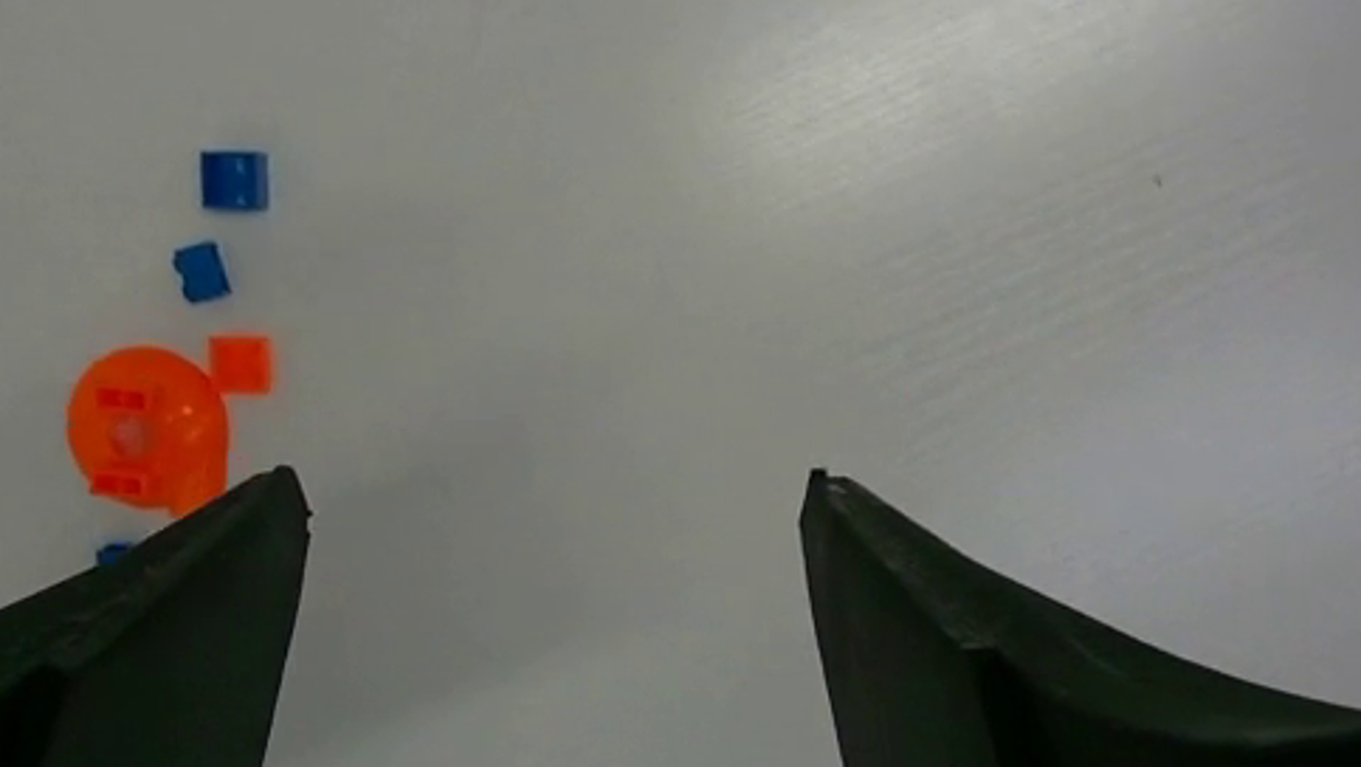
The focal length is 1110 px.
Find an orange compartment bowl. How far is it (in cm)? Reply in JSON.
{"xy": [147, 415], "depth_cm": 31.3}
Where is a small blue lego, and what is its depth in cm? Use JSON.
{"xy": [198, 263], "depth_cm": 30.5}
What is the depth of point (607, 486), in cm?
31.7
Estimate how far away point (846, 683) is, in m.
0.127
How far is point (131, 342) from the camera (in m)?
0.313
